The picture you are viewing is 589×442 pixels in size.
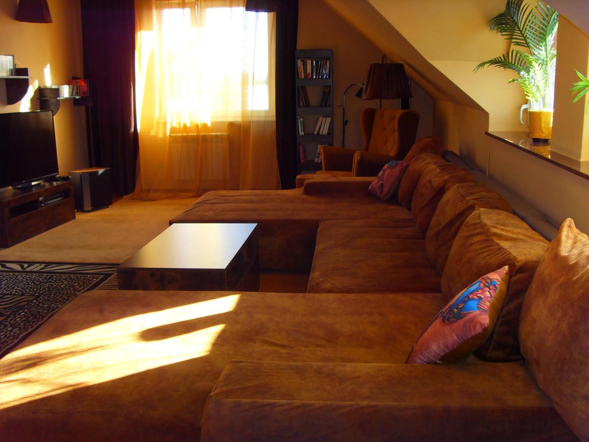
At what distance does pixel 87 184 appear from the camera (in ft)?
18.7

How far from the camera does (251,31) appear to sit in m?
6.22

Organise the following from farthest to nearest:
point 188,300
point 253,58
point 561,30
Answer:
point 253,58
point 561,30
point 188,300

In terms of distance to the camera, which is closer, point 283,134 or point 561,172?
point 561,172

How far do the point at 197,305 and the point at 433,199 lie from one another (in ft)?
4.94

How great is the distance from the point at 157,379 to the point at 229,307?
0.54 metres

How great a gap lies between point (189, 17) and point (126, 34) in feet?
2.29

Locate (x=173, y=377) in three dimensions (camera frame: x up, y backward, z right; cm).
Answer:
(-43, -159, -33)

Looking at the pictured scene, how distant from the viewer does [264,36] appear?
6.27 meters

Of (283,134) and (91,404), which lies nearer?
(91,404)

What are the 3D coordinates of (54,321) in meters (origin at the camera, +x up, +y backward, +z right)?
(-0.35, -2.03, -0.83)

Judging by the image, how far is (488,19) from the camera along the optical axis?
3.34 m

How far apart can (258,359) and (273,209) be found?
2185 mm

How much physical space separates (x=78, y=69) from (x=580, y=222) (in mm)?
5609

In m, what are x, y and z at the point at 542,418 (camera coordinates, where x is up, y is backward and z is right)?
(-0.43, -1.27, 0.54)

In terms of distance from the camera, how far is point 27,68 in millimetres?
4996

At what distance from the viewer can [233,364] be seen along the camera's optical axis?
1.48 meters

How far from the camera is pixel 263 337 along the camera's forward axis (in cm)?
184

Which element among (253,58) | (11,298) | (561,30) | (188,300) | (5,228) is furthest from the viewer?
(253,58)

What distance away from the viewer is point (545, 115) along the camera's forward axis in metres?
2.92

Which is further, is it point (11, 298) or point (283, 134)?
point (283, 134)

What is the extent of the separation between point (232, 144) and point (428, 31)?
3.42m

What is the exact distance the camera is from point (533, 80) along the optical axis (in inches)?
122
